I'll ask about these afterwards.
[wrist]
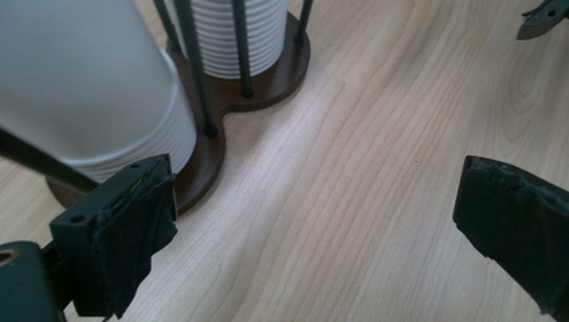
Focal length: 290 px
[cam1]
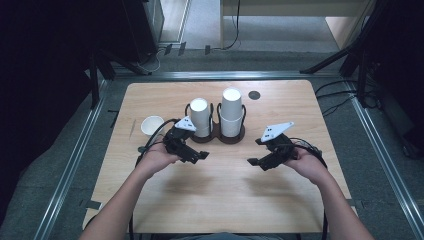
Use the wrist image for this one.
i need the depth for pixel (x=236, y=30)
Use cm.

14.8cm

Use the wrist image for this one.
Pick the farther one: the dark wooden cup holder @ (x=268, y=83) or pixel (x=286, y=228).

the dark wooden cup holder @ (x=268, y=83)

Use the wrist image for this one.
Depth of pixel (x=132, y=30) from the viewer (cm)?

10.3cm

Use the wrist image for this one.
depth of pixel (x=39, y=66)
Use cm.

8.5cm

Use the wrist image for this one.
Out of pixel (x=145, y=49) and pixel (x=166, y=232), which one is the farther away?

pixel (x=145, y=49)

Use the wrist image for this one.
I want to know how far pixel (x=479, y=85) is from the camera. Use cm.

23.9cm

